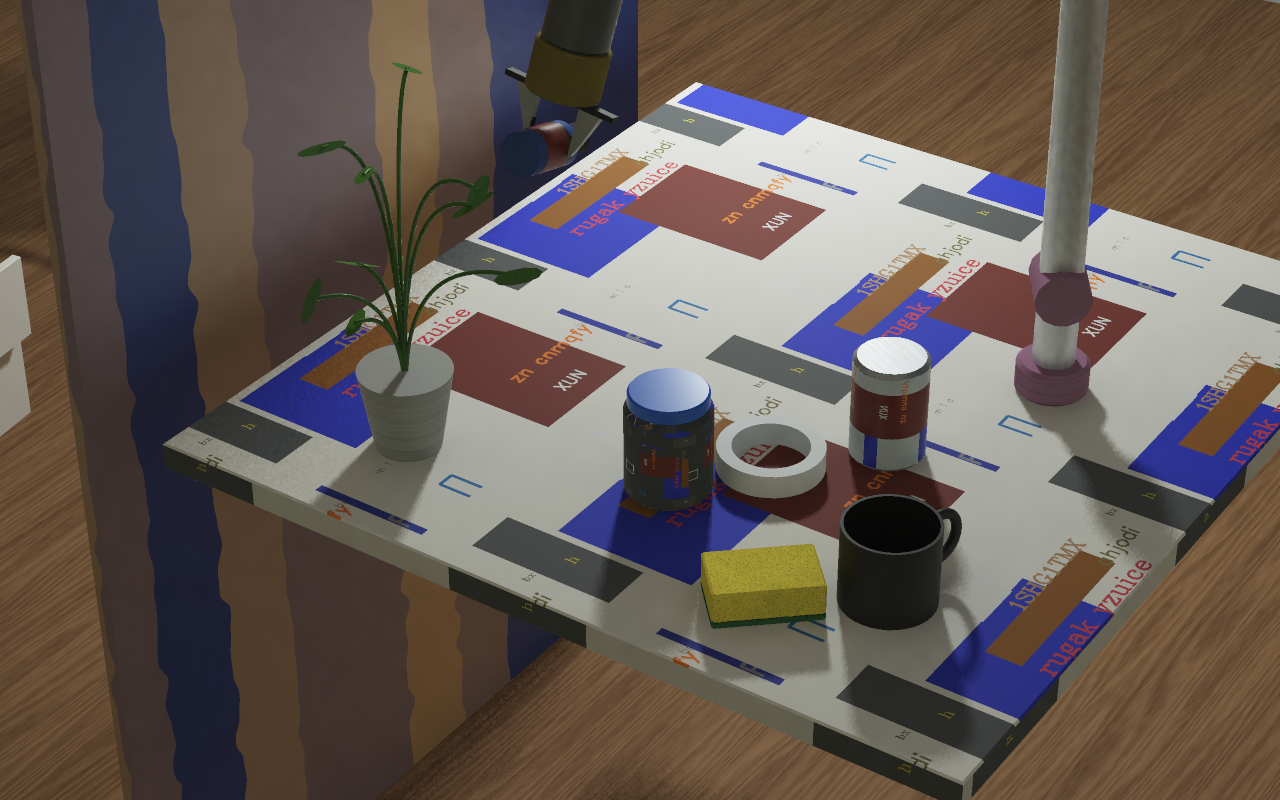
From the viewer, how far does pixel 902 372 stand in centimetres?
260.4

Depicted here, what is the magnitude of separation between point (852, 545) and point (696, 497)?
8.71 inches

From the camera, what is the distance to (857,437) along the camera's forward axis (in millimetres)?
2655

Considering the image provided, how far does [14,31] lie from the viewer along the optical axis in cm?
522.2

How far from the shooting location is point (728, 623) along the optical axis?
245.7 cm

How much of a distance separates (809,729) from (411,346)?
1.935 ft

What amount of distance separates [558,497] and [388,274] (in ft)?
1.839

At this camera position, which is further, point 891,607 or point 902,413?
point 902,413

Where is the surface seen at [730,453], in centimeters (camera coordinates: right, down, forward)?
(8.5, 5.1, 264.5)

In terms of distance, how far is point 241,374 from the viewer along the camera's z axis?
292.8cm

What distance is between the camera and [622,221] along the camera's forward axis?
306.4cm

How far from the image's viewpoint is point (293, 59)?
2.836 metres

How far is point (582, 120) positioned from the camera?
261.1cm

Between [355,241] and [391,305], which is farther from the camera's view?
[355,241]

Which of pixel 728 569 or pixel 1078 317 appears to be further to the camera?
pixel 1078 317

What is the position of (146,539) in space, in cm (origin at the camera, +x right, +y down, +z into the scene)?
(-50.8, 14.4, 288.1)

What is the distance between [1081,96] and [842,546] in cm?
48.7
